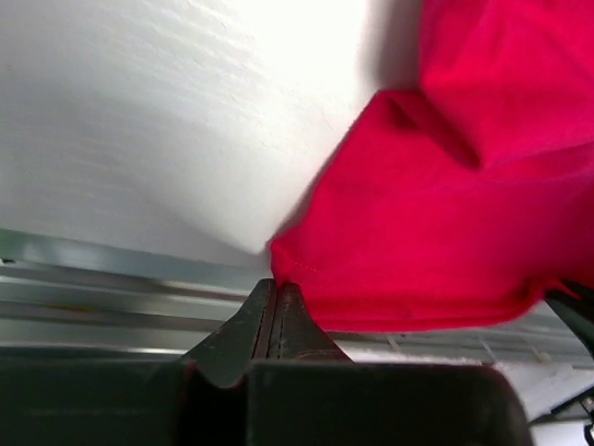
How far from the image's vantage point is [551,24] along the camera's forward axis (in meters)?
0.120

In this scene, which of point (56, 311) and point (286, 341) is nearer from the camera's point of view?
point (286, 341)

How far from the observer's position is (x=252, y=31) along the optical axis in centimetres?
9.7

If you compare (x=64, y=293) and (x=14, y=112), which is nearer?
(x=14, y=112)

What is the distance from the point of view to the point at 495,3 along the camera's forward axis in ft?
0.358

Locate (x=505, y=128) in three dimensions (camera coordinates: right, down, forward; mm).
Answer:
(63, -28, 131)

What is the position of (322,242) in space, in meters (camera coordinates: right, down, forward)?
(0.009, 0.007, 0.145)

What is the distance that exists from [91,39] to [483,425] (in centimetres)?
9.5

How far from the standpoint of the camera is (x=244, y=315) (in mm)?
108

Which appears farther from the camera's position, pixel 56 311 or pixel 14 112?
pixel 56 311

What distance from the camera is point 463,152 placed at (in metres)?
0.137

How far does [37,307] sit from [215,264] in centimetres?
5.9

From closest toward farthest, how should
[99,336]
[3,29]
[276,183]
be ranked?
[3,29] → [276,183] → [99,336]

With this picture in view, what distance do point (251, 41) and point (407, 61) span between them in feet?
0.138

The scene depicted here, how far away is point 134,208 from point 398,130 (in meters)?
0.079

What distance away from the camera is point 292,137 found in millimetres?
119

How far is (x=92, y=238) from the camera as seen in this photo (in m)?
0.120

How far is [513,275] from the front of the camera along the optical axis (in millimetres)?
198

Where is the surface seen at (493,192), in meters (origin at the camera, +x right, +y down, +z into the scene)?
(0.072, -0.011, 0.157)

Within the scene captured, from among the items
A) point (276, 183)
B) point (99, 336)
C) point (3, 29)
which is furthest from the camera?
point (99, 336)

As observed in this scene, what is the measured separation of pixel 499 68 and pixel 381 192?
0.048 m

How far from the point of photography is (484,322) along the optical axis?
0.636ft

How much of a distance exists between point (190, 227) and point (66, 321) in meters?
0.059
